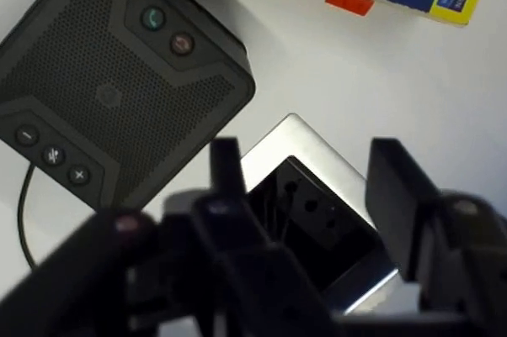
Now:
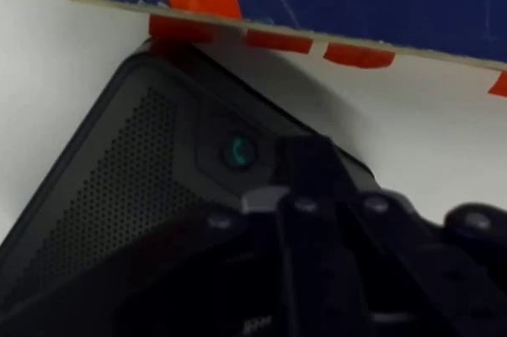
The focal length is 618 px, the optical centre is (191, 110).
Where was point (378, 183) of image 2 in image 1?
[248, 56]
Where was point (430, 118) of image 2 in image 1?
[290, 15]
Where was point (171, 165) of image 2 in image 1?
[107, 22]
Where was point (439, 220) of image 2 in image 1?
[286, 86]
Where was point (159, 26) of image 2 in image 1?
out of view
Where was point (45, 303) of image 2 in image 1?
on the gripper
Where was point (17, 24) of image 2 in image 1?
out of view
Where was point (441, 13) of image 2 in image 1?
out of view
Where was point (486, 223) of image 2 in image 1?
on the gripper
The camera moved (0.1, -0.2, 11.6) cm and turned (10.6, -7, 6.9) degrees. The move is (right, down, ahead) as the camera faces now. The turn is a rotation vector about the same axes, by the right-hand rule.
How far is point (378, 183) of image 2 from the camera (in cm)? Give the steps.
Match in image 1: (248, 56)
Lens distortion: small
Without the rotation = (248, 56) rotated by (-10.6, 7, -6.9) degrees = (325, 159)
Parallax in x = 325 - 378 = -53 px
Pixels from centre = 325 - 191 = 134 px
Depth = (focal length * move right - pixels from centre * move ahead) / parallax = (618 * 0.1 - 134 * 11.6) / (-53) = (61.8 - 1554.4) / (-53) = -1492.6 / (-53) = 28.2 cm
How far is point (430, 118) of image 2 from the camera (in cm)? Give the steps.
Match in image 1: (290, 15)
Lens distortion: small
Without the rotation = (290, 15) rotated by (-10.6, 7, -6.9) degrees = (362, 113)
Parallax in x = 362 - 430 = -68 px
Pixels from centre = 362 - 191 = 171 px
Depth = (focal length * move right - pixels from centre * move ahead) / parallax = (618 * 0.1 - 171 * 11.6) / (-68) = (61.8 - 1983.6) / (-68) = -1921.8 / (-68) = 28.3 cm
